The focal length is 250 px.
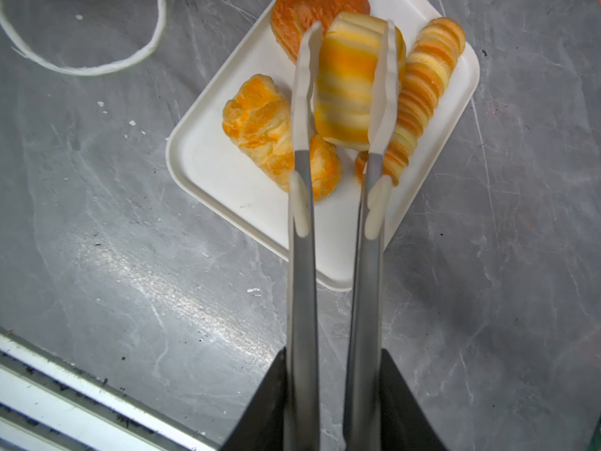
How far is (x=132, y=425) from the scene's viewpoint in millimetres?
245

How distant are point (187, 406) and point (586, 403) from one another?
0.50m

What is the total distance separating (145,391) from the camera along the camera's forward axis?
0.24 meters

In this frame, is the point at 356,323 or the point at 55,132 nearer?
the point at 356,323

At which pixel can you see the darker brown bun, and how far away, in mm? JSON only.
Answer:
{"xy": [289, 19], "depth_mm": 226}

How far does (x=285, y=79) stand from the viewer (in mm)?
253

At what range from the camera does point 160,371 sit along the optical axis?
0.25 m

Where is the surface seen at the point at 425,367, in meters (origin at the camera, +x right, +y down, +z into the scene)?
(0.143, 0.151, 0.275)

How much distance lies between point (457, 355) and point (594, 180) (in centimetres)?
30.9

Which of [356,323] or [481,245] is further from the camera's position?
[481,245]

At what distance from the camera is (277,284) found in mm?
256

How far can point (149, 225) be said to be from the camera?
0.24 m

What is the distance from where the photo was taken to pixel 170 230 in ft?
0.81

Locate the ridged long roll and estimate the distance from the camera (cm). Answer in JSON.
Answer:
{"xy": [422, 98], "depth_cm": 23.9}

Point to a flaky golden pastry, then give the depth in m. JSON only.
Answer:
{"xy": [266, 129], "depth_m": 0.206}

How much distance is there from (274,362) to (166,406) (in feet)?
0.73

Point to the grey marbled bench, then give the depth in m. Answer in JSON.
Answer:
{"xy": [110, 234], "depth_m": 0.241}

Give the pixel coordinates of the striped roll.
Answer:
(346,82)

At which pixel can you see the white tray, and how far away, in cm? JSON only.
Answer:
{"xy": [219, 172], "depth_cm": 24.7}

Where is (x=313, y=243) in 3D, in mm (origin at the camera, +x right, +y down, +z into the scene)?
(5, 6, 89)

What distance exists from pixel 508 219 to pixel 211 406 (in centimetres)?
38.1

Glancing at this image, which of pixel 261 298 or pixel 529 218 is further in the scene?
pixel 529 218

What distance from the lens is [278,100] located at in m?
0.21
